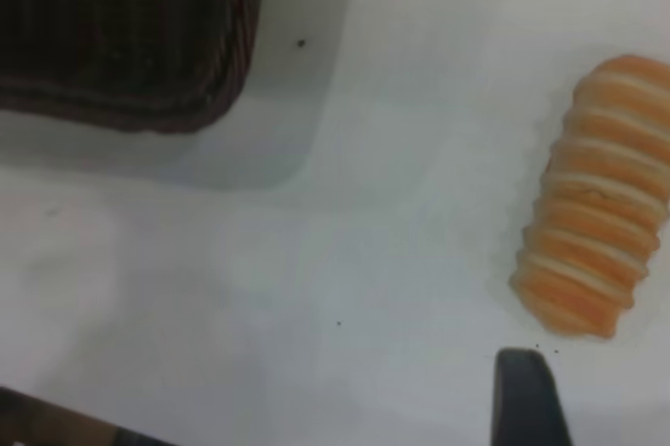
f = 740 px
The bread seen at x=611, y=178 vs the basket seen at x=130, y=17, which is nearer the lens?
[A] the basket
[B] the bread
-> B
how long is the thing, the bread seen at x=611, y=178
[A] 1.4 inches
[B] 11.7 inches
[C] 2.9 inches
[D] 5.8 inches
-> D
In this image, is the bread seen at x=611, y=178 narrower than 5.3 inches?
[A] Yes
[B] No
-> A
